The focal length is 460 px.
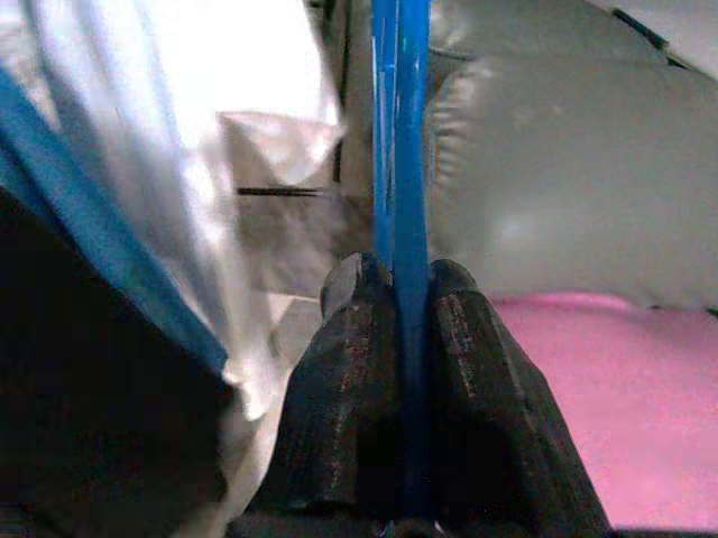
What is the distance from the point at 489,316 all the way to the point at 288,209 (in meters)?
0.98

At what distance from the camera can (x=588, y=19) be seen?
49.9 cm

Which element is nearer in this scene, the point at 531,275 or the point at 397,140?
the point at 397,140

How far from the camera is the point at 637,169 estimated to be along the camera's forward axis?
35.9cm

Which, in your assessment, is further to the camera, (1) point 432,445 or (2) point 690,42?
(2) point 690,42

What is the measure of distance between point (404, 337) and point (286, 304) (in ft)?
2.68

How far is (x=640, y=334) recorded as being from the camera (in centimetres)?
38.4

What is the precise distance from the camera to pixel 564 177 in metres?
0.35

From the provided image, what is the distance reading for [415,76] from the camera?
0.10 m

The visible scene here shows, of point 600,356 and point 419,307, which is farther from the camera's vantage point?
point 600,356

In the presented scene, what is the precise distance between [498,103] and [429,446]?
14.99 inches

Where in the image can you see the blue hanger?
(399, 136)

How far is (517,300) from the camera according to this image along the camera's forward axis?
375 millimetres

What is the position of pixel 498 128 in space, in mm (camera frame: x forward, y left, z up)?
(381, -114, 113)

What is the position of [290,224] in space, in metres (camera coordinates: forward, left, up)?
(0.996, 0.156, 0.086)

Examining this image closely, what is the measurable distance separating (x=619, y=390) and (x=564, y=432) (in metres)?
0.35

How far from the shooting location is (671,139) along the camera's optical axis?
373 mm

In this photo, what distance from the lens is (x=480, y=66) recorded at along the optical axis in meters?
0.42
